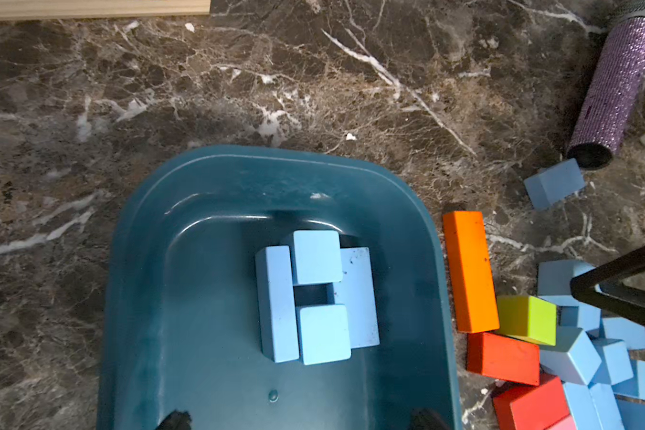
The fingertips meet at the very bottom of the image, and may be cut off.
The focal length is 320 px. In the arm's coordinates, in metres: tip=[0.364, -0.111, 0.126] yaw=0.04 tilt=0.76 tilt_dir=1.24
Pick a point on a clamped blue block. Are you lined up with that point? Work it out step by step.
Clamped blue block: pixel (641, 388)
Where the gripper would land if lowered vertically: (237, 370)
Offset right in the image ≈ 0.336 m
Offset up in the image ≈ -0.027 m
Image right, in the arm's axes = (cos(yaw), sin(yaw)) = (cos(0.04), sin(0.04)) = (0.999, 0.040)
Image up, in the arm's axes = (-sin(yaw), cos(yaw)) = (-0.040, 0.999)
Move = offset right × image right + offset up × image up = 0.336 × (0.999, 0.040) + (-0.027) × (-0.040, 0.999) = (0.337, -0.014) m
Target = tip + move = (0.364, -0.111) + (0.337, -0.014) = (0.701, -0.125) m
Distance to move = √(0.337² + (-0.014)²) = 0.337 m
Lined up (within 0.02 m)? 0.337 ≥ 0.02, so no
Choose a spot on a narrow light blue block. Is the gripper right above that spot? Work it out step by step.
Narrow light blue block: pixel (272, 258)
Where the gripper would land if lowered vertically: (237, 370)
Offset right in the image ≈ 0.013 m
Offset up in the image ≈ 0.061 m
Image right, in the arm's axes = (cos(yaw), sin(yaw)) = (cos(0.04), sin(0.04)) = (0.999, 0.040)
Image up, in the arm's axes = (-sin(yaw), cos(yaw)) = (-0.040, 0.999)
Move = offset right × image right + offset up × image up = 0.013 × (0.999, 0.040) + 0.061 × (-0.040, 0.999) = (0.011, 0.061) m
Target = tip + move = (0.364, -0.111) + (0.011, 0.061) = (0.375, -0.050) m
Distance to move = √(0.011² + 0.061²) = 0.062 m
Lined up (within 0.02 m)? 0.062 ≥ 0.02, so no
